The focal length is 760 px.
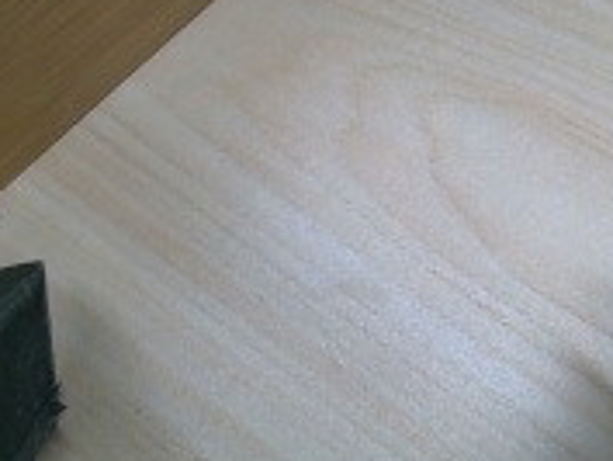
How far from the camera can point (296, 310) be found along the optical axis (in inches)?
4.33

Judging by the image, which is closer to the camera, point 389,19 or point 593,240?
point 593,240

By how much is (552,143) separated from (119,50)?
0.07 m

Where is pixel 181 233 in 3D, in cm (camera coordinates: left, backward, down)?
(1.9, -11.6, 0.1)

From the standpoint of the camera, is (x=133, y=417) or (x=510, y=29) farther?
(x=510, y=29)

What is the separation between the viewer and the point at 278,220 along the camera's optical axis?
11.8 centimetres

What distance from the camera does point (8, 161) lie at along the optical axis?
11.7cm

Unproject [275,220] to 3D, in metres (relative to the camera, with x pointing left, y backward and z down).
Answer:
(0.005, -0.118, -0.002)

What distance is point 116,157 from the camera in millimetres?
123

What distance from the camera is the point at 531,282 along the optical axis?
11.4 centimetres

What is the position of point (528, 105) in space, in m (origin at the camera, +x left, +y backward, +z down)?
(-0.038, -0.132, -0.021)

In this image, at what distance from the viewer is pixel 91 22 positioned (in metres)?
0.12

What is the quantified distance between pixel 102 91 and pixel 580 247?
8.2 cm

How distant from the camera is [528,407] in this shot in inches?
4.08

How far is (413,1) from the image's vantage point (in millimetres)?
144

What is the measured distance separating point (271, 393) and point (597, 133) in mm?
71

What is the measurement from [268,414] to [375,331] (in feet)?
0.07

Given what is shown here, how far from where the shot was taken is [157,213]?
118 mm

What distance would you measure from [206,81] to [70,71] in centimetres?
2.4

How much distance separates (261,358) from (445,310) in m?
0.03

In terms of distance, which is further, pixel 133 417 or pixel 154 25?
pixel 154 25
